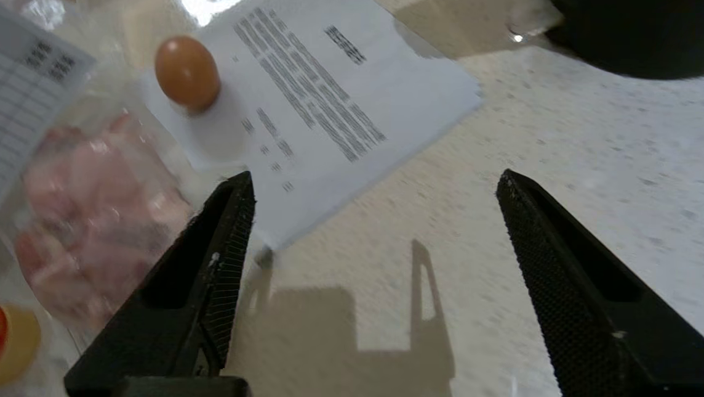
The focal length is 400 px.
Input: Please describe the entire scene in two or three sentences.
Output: Two dark gripper fingers extend over a light, speckled surface, on which they cast a shadow. A printed page lies towards the top with a brown egg at its edge, and pink contents in clear plastic are visible on the left beside part of another printed page. A dark object is partly visible in the upper right corner.
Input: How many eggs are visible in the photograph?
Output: There is one egg visible.
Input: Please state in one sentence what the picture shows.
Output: The picture shows a gripper above a pale speckled surface holding printed paper, a brown egg and a clear plastic package with pink contents.
Input: When you look at this photo, can you tell me which of the two, pixel (441,257) or the printed sheet near (341,90), is positioned farther away from the camera that took it?
Output: the printed sheet near (341,90)
